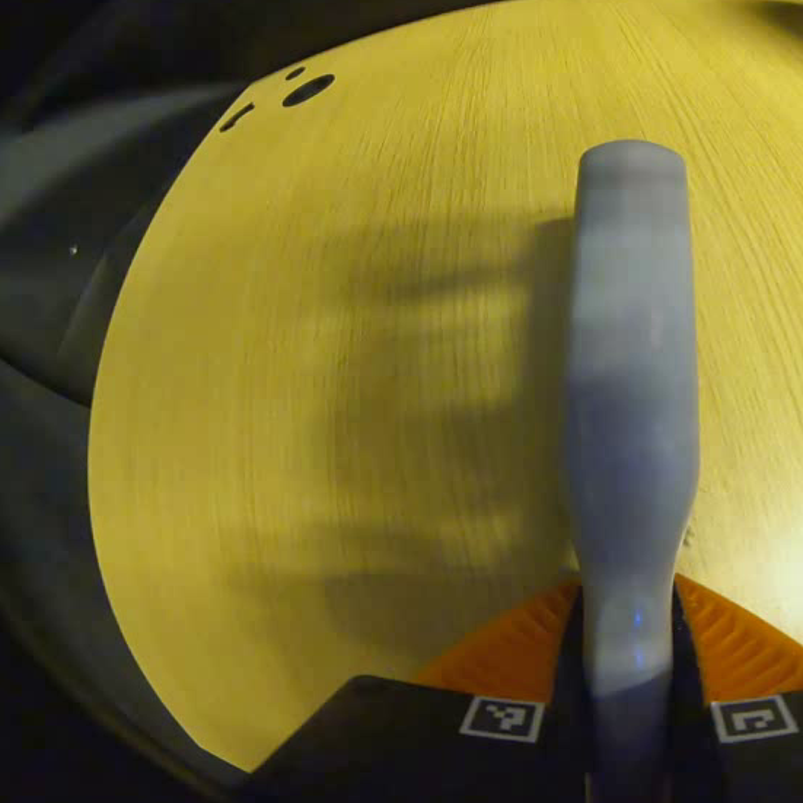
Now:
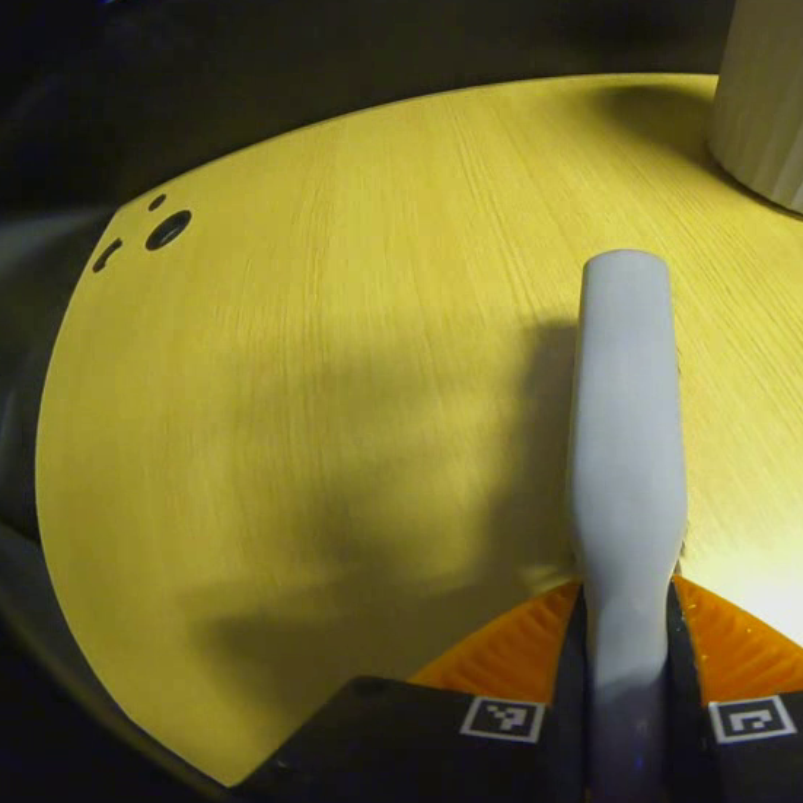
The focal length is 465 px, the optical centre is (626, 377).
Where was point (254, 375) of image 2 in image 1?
[386, 208]
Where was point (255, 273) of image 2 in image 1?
[401, 125]
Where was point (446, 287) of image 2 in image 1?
[603, 140]
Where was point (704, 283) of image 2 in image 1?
out of view
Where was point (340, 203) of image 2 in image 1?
[496, 70]
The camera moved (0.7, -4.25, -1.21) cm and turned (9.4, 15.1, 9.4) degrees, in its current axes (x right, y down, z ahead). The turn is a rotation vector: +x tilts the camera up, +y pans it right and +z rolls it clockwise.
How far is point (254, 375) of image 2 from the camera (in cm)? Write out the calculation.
In image 1: (386, 208)
Lens distortion: too large to triangulate
Depth by eye ≈ 19.2 cm
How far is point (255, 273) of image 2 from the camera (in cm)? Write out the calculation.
In image 1: (401, 125)
Lens distortion: too large to triangulate
Depth by eye ≈ 22.6 cm
